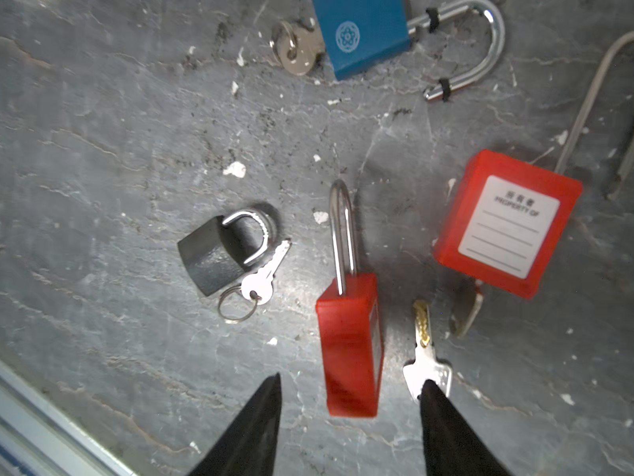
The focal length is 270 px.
In this gripper-camera view, which is closer to the fingertips: the loose key at [424, 359] or the labelled red padlock at [507, 224]?

the loose key

I need the labelled red padlock at [507, 224] at the narrow red padlock at [350, 342]. Do I move it left or right in the picture?

left

Compared to the narrow red padlock at [350, 342], which way vertically is the labelled red padlock at [507, 224] in the image, down or up?

up

